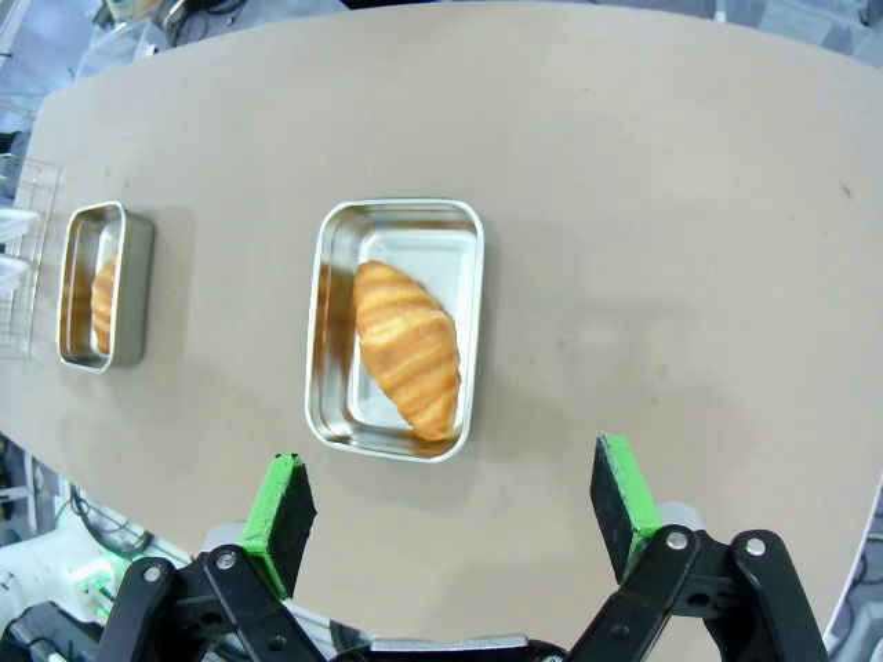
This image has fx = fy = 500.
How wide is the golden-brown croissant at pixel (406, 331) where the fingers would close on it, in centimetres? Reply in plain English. Maybe 6.9 centimeters.
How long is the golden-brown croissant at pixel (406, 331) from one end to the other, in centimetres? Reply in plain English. Looks like 12.3 centimeters.
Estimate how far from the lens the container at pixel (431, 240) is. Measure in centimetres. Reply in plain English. It's roughly 39.2 centimeters from the lens.
